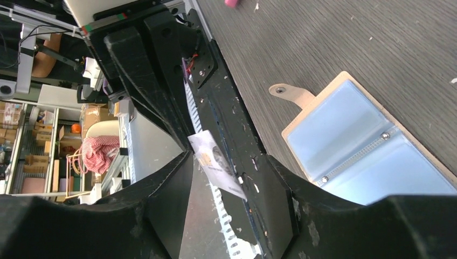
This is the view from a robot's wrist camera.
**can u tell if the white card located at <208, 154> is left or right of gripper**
left

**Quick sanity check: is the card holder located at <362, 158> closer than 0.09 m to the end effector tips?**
No

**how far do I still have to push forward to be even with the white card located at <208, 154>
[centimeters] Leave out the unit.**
1.8

